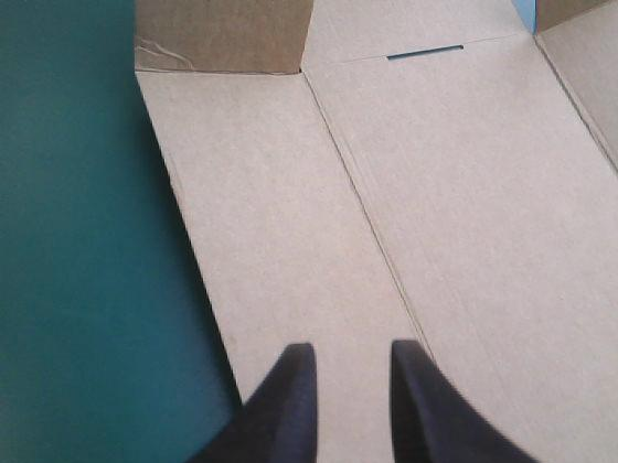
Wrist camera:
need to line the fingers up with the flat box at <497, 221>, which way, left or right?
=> Right
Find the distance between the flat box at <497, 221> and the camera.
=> 320 millimeters
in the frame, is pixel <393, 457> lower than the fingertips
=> Yes
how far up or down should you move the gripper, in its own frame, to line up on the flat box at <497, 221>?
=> Down 32 millimeters
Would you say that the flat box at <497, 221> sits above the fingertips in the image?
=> Yes
